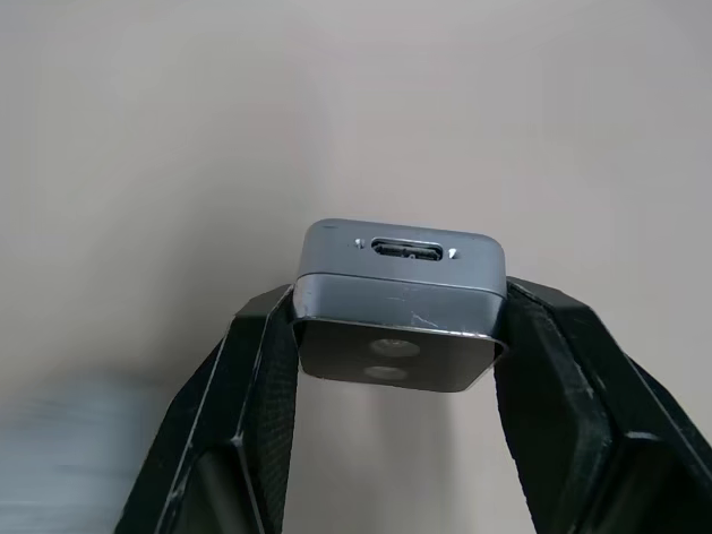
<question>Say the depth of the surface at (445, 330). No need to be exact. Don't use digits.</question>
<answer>eight centimetres</answer>
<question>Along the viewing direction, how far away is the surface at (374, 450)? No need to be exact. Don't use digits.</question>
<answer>eleven centimetres</answer>
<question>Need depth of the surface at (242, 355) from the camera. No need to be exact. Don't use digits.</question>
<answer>seven centimetres</answer>
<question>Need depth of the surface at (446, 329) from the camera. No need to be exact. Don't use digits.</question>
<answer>eight centimetres</answer>
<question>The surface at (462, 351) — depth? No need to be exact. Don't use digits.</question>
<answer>eight centimetres</answer>
